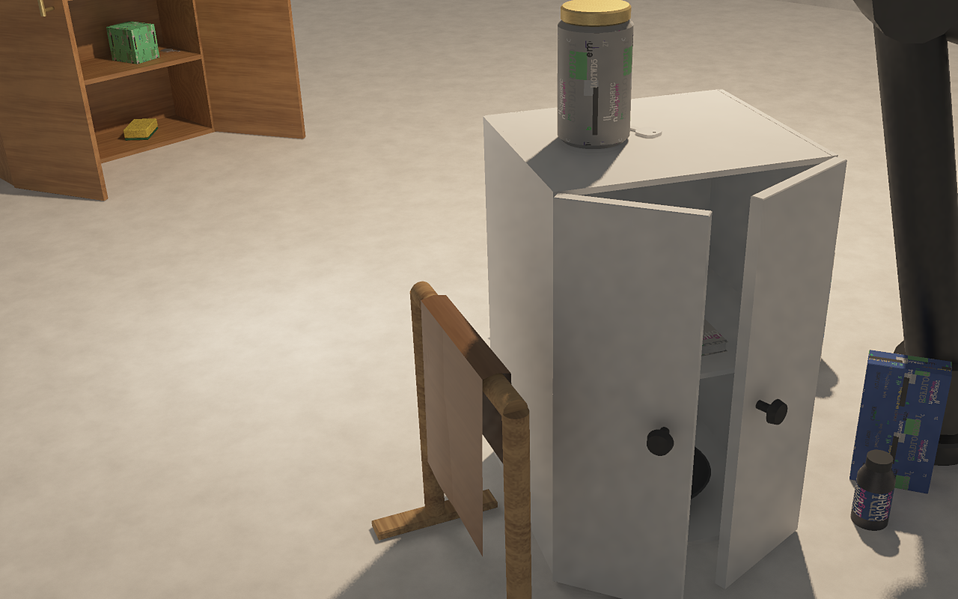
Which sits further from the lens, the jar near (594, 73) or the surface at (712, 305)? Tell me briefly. the surface at (712, 305)
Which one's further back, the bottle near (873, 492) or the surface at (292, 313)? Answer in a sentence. It's the surface at (292, 313).
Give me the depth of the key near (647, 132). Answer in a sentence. The depth is 116 cm.
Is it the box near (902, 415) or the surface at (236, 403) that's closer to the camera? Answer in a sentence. It's the box near (902, 415).
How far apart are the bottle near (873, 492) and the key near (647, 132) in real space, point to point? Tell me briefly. approx 52 cm
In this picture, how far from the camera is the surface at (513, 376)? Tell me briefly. 129 cm.
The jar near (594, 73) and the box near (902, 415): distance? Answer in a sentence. That's roughly 61 cm.
